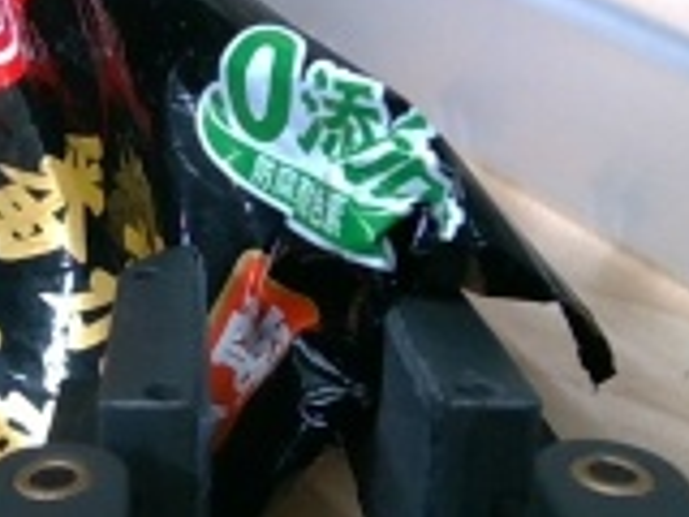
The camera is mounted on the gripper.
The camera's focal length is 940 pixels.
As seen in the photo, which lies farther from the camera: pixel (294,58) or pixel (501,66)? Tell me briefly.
Pixel (501,66), I'd say.
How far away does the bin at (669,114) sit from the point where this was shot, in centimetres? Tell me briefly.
About 10.9 centimetres.
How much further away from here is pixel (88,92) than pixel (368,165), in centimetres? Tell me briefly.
Just about 3.2 centimetres.
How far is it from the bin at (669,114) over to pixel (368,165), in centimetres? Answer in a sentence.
It comes to 3.8 centimetres.
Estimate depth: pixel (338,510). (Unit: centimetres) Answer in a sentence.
I'd say 12.8 centimetres.
